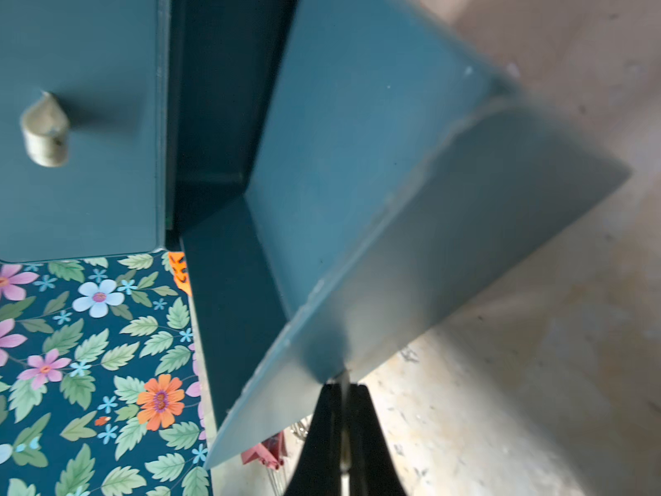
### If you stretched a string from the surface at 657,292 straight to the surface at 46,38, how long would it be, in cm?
17.9 cm

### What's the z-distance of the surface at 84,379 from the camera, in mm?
634 mm

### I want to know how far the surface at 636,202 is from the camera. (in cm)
6.0 cm

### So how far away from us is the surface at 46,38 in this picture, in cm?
9.0 cm

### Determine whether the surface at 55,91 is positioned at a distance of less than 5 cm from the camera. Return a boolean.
false

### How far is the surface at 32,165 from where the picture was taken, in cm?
11.8 cm

